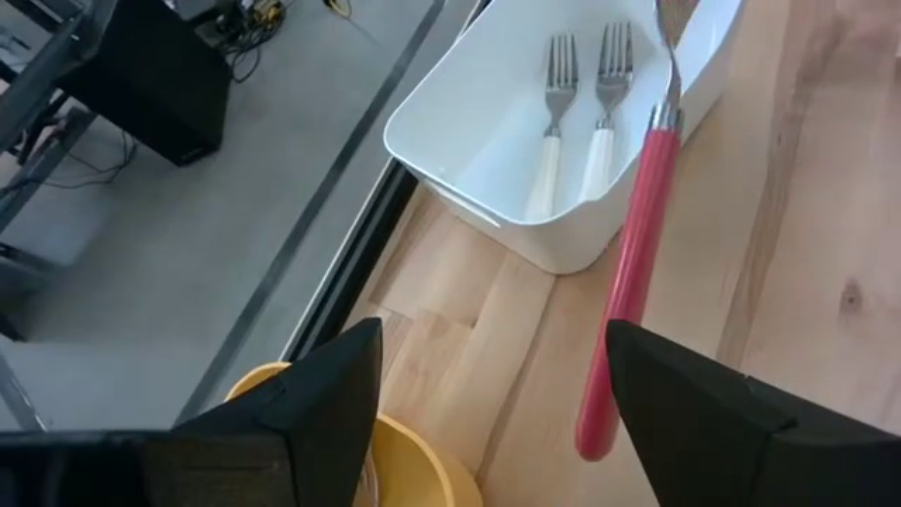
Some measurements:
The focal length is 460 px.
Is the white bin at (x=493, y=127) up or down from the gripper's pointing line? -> up
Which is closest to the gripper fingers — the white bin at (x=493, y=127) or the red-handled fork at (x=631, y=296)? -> the red-handled fork
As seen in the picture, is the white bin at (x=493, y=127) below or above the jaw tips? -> above
